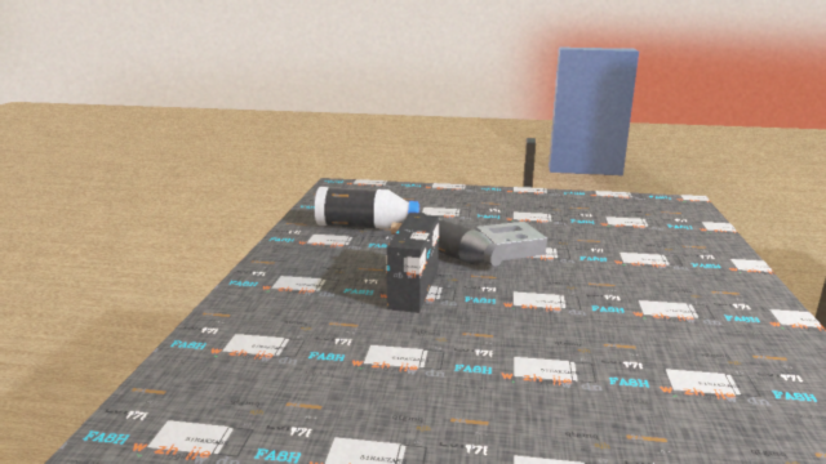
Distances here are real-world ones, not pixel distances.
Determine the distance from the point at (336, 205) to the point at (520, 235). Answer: ~289 mm
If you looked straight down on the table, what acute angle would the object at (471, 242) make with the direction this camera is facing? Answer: ~46°
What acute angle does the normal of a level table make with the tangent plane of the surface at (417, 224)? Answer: ~90°
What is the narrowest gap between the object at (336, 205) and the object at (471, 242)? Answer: ~56 mm
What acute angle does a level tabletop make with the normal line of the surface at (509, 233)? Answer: ~86°
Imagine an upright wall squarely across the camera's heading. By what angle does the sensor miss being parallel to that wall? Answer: ~21°
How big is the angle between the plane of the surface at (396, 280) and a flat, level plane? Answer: ~90°
